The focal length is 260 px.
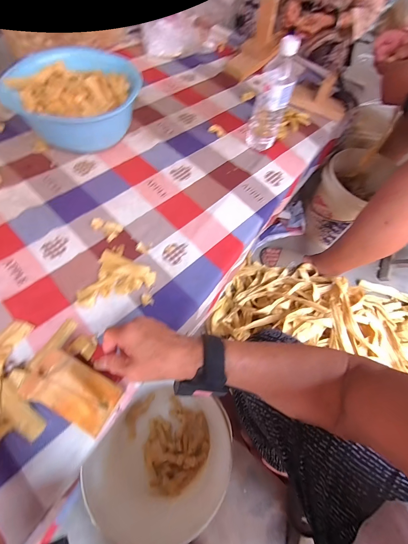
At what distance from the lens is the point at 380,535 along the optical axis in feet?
0.761

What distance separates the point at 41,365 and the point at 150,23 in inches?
42.06

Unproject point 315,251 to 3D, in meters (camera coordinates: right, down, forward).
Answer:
(0.456, -0.082, 1.048)

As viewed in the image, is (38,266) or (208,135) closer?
(38,266)

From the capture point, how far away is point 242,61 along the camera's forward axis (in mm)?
848

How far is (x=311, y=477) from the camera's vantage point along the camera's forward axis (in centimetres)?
33.3

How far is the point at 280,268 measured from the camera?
883 millimetres

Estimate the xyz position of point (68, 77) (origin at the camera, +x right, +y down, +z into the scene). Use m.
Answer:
(-0.314, -0.449, 0.593)

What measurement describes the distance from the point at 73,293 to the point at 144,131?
45.2 cm

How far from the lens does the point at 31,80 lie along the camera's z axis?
1.837 feet

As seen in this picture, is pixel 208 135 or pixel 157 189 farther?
pixel 208 135

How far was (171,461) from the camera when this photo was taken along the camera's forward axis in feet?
1.989

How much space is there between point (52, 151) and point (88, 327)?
445mm

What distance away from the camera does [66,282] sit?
44.0 cm

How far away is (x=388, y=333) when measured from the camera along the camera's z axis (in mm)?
715

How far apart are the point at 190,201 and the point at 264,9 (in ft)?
2.482

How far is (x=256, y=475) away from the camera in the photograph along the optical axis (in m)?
0.640

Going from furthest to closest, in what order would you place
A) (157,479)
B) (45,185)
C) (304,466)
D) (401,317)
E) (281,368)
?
1. (401,317)
2. (157,479)
3. (45,185)
4. (304,466)
5. (281,368)

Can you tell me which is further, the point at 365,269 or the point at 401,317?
the point at 365,269

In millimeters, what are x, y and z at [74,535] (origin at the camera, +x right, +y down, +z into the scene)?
(-281, 571, 557)

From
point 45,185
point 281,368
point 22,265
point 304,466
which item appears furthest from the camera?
point 45,185

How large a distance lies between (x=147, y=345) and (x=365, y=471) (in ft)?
0.993

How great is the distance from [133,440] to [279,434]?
45.4 cm
